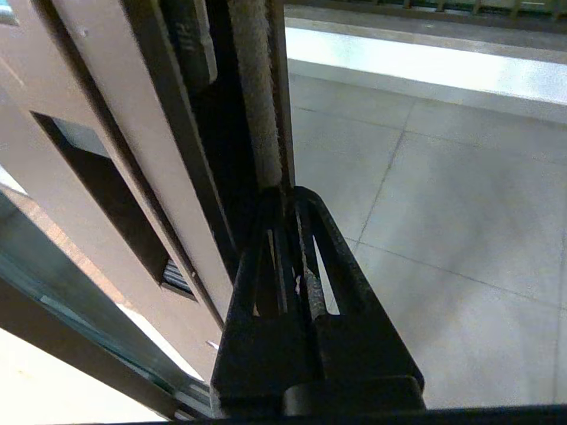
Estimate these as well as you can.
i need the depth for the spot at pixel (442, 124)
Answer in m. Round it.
1.7 m
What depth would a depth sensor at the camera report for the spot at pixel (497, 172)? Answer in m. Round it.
1.5 m
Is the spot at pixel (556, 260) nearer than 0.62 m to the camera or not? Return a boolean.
false
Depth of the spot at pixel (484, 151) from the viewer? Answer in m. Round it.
1.6 m
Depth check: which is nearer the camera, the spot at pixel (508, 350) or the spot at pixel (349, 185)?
the spot at pixel (508, 350)
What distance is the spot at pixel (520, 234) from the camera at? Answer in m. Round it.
1.4 m
